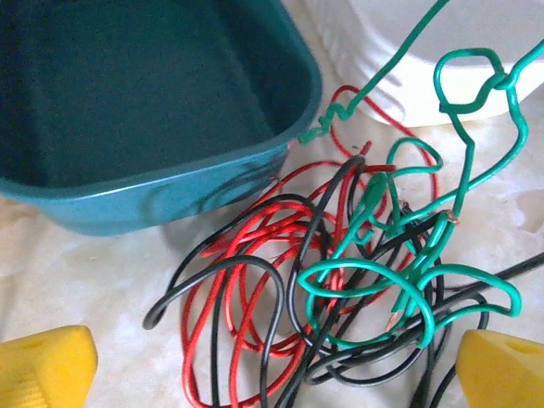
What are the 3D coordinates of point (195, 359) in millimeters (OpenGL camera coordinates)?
(-37, -75, -174)

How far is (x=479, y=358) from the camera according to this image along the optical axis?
0.276ft

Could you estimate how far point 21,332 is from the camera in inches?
6.70

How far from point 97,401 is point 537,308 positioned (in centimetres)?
23.9

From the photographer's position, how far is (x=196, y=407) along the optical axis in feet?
0.52

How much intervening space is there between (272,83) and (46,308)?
0.568 ft

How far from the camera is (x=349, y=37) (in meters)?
0.23

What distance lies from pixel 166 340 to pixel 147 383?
0.80 inches

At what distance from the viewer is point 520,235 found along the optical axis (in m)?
0.23

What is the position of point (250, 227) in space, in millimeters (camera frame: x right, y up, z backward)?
(-10, -12, -180)

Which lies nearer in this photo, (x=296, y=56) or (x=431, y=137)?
(x=296, y=56)

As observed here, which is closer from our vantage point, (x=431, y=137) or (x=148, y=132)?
(x=148, y=132)

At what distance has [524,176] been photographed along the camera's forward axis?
25.2 cm

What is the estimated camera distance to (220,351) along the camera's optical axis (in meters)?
0.18

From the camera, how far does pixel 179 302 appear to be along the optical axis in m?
0.19

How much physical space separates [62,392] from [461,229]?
0.22 meters

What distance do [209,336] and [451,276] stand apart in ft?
0.46

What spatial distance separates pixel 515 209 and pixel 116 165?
0.838 ft

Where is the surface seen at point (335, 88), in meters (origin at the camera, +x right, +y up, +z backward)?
(0.048, 0.086, -0.273)

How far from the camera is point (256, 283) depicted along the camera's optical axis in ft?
0.64

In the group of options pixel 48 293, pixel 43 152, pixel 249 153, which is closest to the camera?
pixel 249 153

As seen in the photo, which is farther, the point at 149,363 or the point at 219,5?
the point at 219,5

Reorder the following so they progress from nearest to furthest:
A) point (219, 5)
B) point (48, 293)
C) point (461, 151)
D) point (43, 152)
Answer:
1. point (48, 293)
2. point (43, 152)
3. point (461, 151)
4. point (219, 5)
